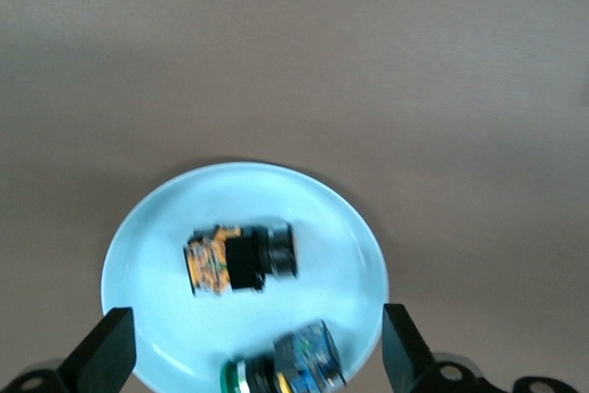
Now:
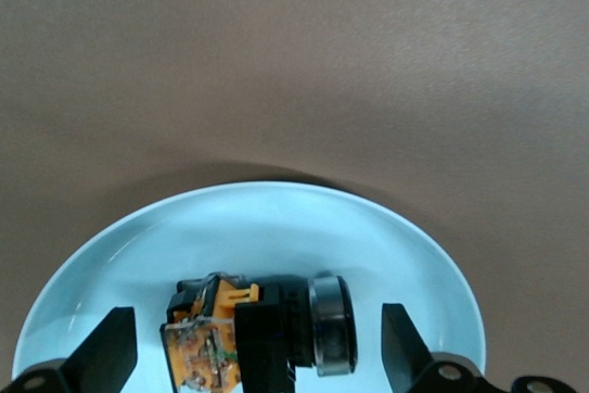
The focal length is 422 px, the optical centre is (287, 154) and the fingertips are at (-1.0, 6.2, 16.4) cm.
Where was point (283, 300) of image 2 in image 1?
[254, 235]
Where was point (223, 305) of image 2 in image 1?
[219, 238]
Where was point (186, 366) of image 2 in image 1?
[198, 272]
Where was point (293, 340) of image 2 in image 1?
[259, 257]
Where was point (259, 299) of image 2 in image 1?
[240, 234]
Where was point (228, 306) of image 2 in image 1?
[222, 238]
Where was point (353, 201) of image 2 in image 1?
[297, 176]
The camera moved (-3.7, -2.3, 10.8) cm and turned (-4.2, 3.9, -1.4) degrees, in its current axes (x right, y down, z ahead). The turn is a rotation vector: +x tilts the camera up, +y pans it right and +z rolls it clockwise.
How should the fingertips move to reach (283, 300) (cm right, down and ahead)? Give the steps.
In image 1: (254, 235)
Lens distortion: small
With the camera's turn undone = (254, 235) rotated by (4.2, -3.9, 1.4) degrees = (224, 203)
Parallax in y = 203 - 300 = -97 px
Pixels from centre = 203 - 154 = 49 px
Depth = (focal length * move down - pixels from centre * move ahead) / parallax = (422 * (-2.3) - 49 * 10.8) / (-97) = (-970.6 - 529.2) / (-97) = -1499.8 / (-97) = 15.5 cm
Right of the camera = (x - centre x) * depth / focal length = (283 - 287) * 15.5 / 422 = -0.1 cm
Down from the camera = (y - centre y) * depth / focal length = (300 - 154) * 15.5 / 422 = 5.4 cm
Offset = (right, down, depth) - fingertips = (-0.1, 5.4, 15.5) - (-1.0, 6.2, 16.4) = (0.9, -0.8, -0.9) cm
Between the fingers? yes
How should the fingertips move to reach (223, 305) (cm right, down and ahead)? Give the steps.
In image 1: (219, 238)
Lens distortion: small
With the camera's turn undone = (219, 238) rotated by (4.2, -3.9, 1.4) degrees = (188, 205)
Parallax in y = 205 - 305 = -100 px
Pixels from centre = 205 - 154 = 51 px
Depth = (focal length * move down - pixels from centre * move ahead) / parallax = (422 * (-2.3) - 51 * 10.8) / (-100) = (-970.6 - 550.8) / (-100) = -1521.4 / (-100) = 15.2 cm
Right of the camera = (x - centre x) * depth / focal length = (223 - 287) * 15.2 / 422 = -2.3 cm
Down from the camera = (y - centre y) * depth / focal length = (305 - 154) * 15.2 / 422 = 5.4 cm
Offset = (right, down, depth) - fingertips = (-2.3, 5.4, 15.2) - (-1.0, 6.2, 16.4) = (-1.3, -0.8, -1.2) cm
Between the fingers? yes
